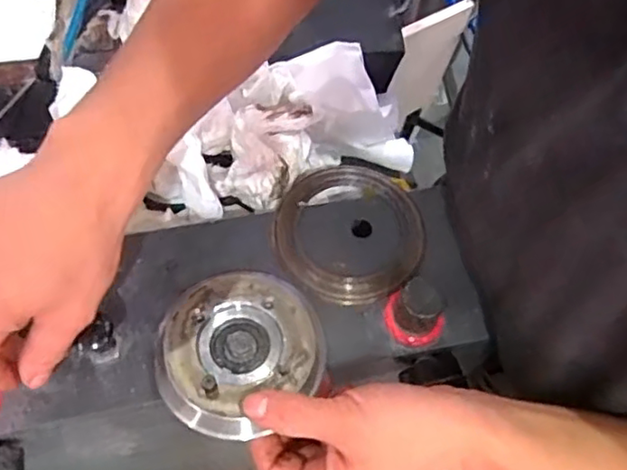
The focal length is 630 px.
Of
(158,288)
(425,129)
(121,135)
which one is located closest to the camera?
(121,135)

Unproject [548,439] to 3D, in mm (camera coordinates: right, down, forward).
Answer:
(119, 104, 319)

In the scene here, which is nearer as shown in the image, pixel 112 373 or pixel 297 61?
pixel 112 373

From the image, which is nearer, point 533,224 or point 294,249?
point 533,224

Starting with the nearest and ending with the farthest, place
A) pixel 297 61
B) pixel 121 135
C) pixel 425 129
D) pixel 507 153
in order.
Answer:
pixel 121 135, pixel 507 153, pixel 297 61, pixel 425 129

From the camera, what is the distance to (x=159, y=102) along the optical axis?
31.5 cm

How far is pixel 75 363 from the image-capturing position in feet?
1.241

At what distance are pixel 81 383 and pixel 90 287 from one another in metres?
0.084

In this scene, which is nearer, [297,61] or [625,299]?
[625,299]

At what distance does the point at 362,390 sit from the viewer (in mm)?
337

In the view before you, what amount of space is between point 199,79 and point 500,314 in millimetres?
211

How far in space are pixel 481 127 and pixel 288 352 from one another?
179 millimetres

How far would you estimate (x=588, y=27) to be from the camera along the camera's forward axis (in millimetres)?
268

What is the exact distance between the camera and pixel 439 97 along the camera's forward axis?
3.497 ft

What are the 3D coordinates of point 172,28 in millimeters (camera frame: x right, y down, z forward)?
(-73, -106, 324)

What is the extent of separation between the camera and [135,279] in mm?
402

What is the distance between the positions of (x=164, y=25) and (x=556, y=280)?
9.40 inches

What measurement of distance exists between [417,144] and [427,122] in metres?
0.063

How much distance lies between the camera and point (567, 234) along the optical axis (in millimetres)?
299

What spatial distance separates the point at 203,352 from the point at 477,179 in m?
0.192

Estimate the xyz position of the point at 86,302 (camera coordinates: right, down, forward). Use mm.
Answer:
(-116, 34, 322)

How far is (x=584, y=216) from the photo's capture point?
0.945 ft

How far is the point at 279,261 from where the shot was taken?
0.412m
